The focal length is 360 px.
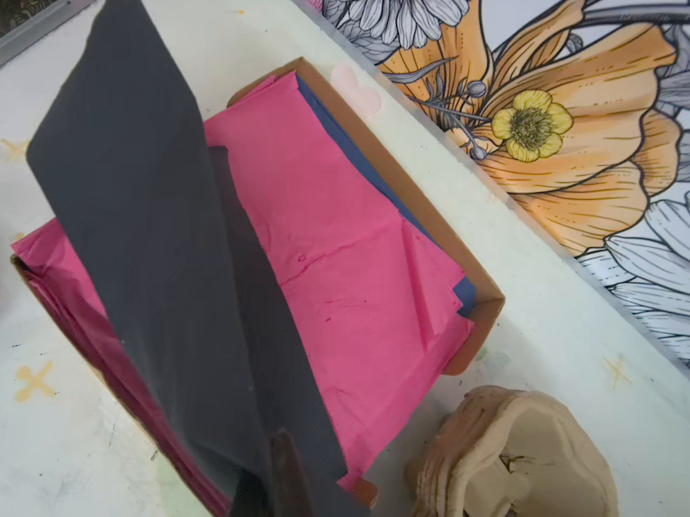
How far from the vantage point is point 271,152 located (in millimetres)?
232

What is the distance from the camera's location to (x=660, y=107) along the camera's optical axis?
300 millimetres

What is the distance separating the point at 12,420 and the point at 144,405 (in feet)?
0.28

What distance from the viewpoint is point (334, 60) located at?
1.064 ft

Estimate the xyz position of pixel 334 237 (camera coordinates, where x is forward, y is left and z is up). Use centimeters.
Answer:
(23.8, 0.9, 1.3)

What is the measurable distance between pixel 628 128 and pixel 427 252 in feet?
0.60

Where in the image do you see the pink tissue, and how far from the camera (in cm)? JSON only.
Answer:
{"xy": [327, 253], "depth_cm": 23.4}

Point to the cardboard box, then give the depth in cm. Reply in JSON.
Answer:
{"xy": [480, 299], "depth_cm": 27.8}

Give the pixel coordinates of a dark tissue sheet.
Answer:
(160, 231)

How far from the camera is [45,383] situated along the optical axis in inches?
7.08

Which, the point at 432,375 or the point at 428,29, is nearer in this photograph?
the point at 432,375

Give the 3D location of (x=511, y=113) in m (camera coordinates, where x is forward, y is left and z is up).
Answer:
(0.349, -0.139, 0.118)

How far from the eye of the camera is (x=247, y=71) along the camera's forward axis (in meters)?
0.28

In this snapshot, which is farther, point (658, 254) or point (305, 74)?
point (658, 254)

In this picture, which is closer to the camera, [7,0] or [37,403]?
[37,403]

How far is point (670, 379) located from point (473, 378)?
0.23m

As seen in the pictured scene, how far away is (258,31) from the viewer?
11.68 inches

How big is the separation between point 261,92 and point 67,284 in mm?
158

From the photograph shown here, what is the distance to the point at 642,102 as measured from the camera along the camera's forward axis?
302mm

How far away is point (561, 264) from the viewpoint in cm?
39.0
